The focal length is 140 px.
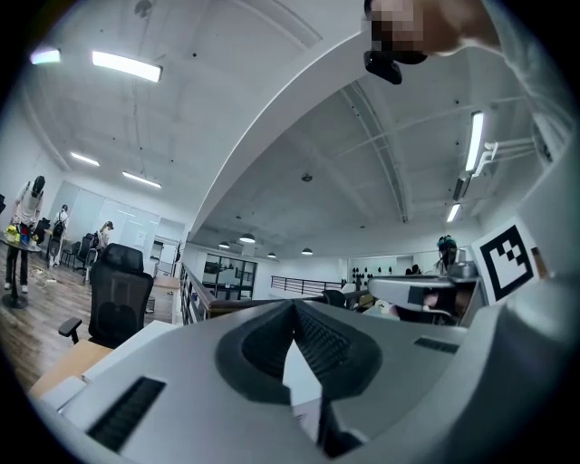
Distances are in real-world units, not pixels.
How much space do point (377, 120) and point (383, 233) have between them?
4169 millimetres

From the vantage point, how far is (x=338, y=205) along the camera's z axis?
153.92 inches

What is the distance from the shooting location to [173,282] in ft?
6.090

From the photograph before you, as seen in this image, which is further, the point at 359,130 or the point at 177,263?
the point at 177,263

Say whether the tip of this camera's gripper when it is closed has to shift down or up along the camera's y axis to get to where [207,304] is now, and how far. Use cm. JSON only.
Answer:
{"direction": "down", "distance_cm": 28.8}

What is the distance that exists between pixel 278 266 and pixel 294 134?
594.1 centimetres

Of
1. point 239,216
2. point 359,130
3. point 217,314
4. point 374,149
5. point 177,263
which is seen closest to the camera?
point 217,314

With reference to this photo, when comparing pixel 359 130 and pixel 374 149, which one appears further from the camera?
pixel 374 149

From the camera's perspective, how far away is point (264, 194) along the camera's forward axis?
12.191ft

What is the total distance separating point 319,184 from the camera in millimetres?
3203

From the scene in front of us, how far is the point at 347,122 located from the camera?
170.4 cm

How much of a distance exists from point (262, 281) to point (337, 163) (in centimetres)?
613.1

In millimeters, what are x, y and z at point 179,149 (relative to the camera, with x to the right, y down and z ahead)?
(-2643, -2008, 2441)

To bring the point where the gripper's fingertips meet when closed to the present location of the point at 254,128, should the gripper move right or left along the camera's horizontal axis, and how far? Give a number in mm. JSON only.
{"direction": "left", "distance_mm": 273}

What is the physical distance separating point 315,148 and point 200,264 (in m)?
6.519

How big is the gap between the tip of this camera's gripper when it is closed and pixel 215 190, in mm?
2000

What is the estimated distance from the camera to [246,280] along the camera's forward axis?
6.598 meters

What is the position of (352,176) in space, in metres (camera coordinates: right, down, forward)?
(1.398, -1.277, 2.808)

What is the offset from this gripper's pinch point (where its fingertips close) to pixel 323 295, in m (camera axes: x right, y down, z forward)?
(0.254, 0.439, 0.880)

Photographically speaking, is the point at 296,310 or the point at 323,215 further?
the point at 323,215

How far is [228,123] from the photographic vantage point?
204.1 cm

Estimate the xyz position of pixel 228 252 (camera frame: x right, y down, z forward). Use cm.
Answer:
(-300.2, 97.1, 632.3)

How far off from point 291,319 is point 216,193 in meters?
2.062

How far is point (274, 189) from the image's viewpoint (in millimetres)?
3504

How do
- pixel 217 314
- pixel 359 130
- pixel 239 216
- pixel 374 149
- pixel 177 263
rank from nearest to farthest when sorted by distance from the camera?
1. pixel 217 314
2. pixel 359 130
3. pixel 374 149
4. pixel 177 263
5. pixel 239 216

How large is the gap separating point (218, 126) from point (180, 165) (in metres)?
1.853

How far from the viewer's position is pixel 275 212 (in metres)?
4.639
